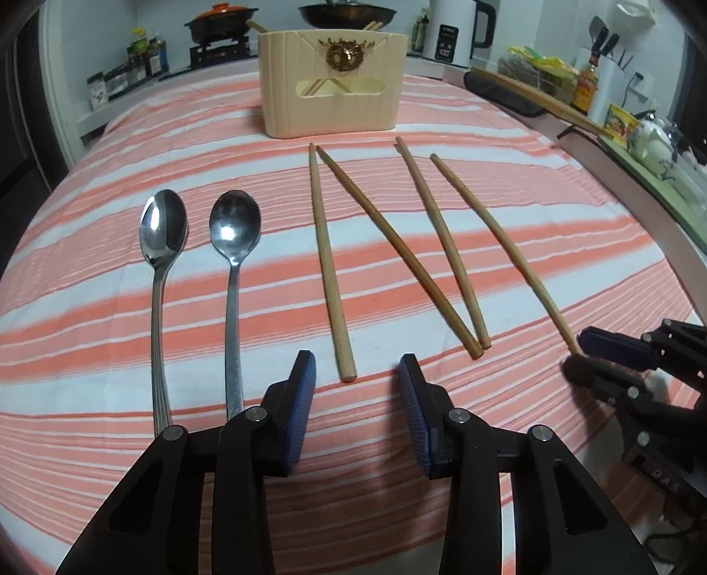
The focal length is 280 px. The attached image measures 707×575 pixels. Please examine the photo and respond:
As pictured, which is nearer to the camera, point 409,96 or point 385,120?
point 385,120

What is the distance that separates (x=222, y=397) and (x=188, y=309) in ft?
0.188

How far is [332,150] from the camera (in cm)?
25.5

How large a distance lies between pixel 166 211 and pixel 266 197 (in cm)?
7.8

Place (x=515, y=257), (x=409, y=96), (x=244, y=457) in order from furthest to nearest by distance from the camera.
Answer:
(x=409, y=96) > (x=515, y=257) > (x=244, y=457)

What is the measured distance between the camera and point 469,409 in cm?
11.3

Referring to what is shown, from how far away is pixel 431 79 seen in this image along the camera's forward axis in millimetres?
585

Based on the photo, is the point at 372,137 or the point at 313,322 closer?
the point at 313,322

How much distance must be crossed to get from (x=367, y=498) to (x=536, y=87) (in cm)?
101.7

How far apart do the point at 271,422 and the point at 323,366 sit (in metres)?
0.055

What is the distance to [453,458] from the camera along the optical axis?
0.064 m

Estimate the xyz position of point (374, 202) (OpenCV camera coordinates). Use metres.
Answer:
(0.015, -0.062, 0.202)

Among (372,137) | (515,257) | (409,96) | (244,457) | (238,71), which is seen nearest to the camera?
(244,457)

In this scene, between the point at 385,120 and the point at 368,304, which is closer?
the point at 368,304

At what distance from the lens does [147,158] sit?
0.845 feet

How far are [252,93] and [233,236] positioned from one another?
434 mm

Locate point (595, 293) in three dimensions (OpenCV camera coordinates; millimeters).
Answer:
(192, 4, 165)

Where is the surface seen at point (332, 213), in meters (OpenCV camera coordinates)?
(-0.015, -0.052, 0.194)

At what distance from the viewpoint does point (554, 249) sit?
0.191 meters

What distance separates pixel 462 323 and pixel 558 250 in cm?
13.7

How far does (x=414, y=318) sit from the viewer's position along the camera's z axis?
0.144 meters

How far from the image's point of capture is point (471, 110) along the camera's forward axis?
0.408 metres

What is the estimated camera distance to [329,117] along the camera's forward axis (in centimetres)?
27.2
